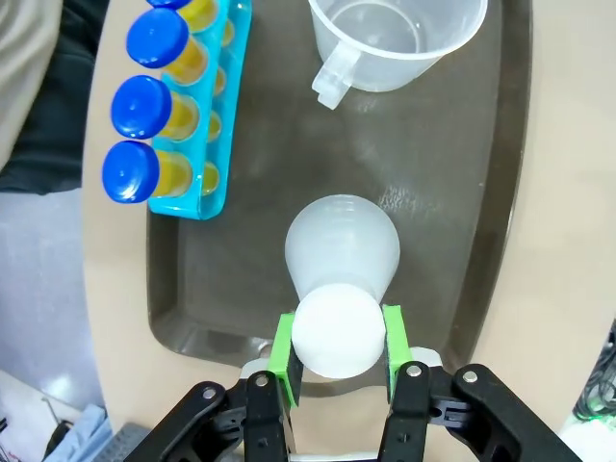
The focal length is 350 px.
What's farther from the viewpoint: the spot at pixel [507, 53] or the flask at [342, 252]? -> The spot at pixel [507, 53]
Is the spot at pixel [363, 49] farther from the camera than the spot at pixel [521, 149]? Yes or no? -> No
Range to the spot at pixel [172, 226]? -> 280 mm
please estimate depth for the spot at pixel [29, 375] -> 1503 mm
